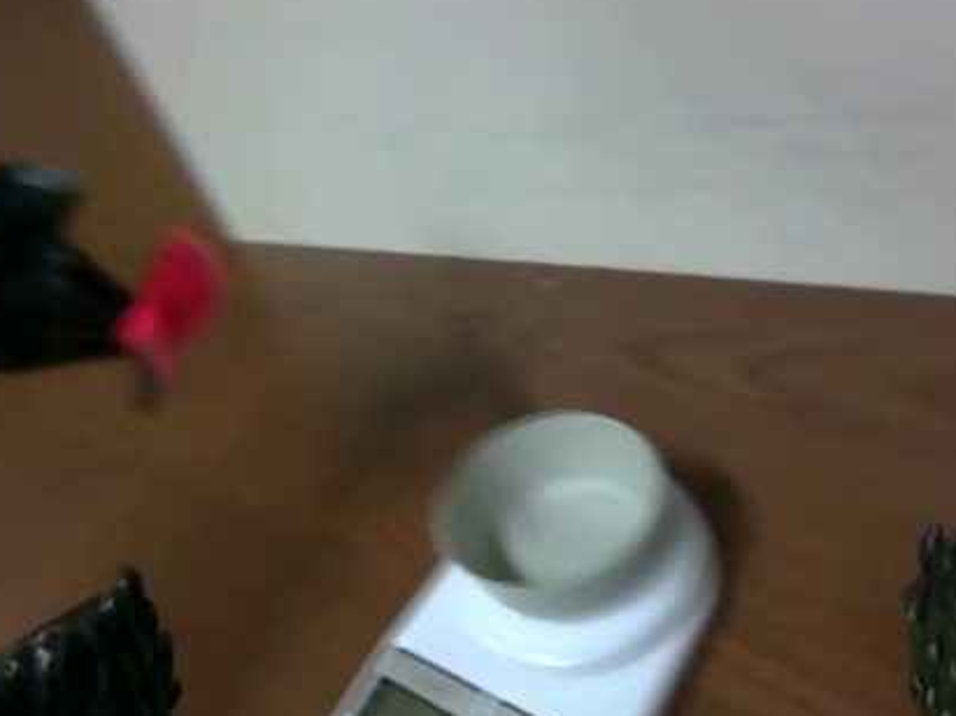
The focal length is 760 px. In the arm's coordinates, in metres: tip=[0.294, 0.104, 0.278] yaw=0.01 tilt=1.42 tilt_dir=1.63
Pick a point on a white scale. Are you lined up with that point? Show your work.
White scale: at (496, 698)
Where the gripper would land if lowered straight down: below the picture
Error right in the picture ≈ -0.091 m
Error up in the picture ≈ 0.164 m
Picture right, in the arm's axes = (cos(yaw), sin(yaw)) = (cos(0.01), sin(0.01)) = (1.000, 0.010)
Picture up, in the arm's axes = (-sin(yaw), cos(yaw)) = (-0.010, 1.000)
Move = error right × picture right + error up × picture up = -0.091 × (1.000, 0.010) + 0.164 × (-0.010, 1.000) = (-0.093, 0.163) m
Target = tip + move = (0.294, 0.104) + (-0.093, 0.163) = (0.201, 0.267) m
Length of the move = √((-0.093)² + 0.163²) = 0.188 m
Lined up (within 0.02 m)? 0.188 ≥ 0.02, so no
